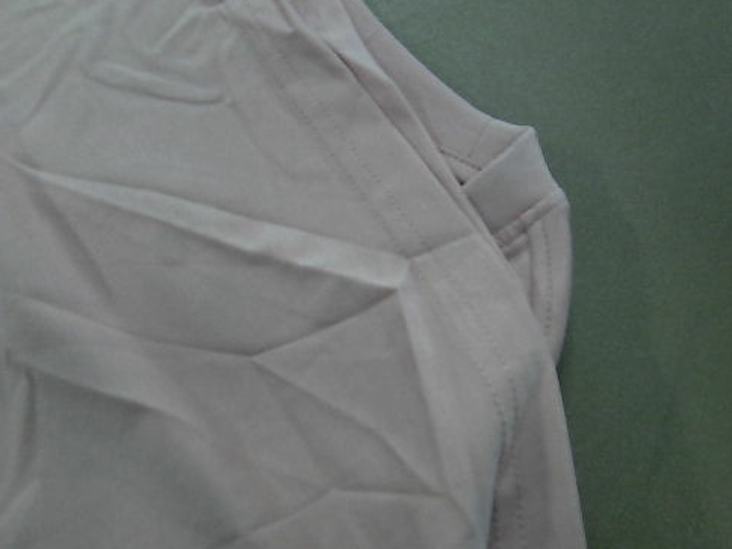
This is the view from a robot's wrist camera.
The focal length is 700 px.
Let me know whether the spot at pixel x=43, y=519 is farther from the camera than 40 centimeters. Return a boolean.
False

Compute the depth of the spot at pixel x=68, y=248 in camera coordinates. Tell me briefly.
Around 20.6 centimeters.

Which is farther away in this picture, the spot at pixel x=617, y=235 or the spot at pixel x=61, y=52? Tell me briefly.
My answer is the spot at pixel x=61, y=52.

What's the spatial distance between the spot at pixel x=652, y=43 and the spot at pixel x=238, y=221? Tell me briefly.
The distance is about 13.6 centimeters.

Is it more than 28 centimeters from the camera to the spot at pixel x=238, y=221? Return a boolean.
False

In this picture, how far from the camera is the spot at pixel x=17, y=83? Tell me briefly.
About 22.4 centimeters.

